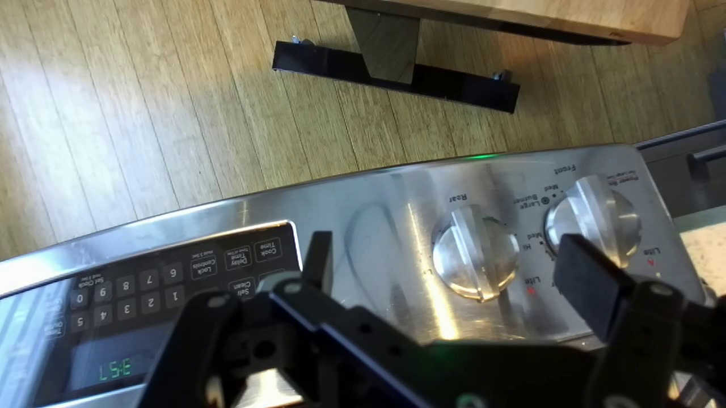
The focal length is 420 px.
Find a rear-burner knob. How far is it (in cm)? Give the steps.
Pixel: (475, 251)
Edge pixels: (440, 231), (510, 280)
Span in pixels = sqrt((510 - 440)**2 + (280 - 231)**2) = 85 px
Real span ~ 5.0 cm
Depth = focal length * real span / span in pixels = 420 * 5.0 / 85 = 24.7 cm
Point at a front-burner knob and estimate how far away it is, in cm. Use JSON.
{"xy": [592, 219], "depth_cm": 24.2}
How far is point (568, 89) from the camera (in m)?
1.164
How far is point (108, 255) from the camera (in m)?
0.311
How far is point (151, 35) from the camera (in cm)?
125.8
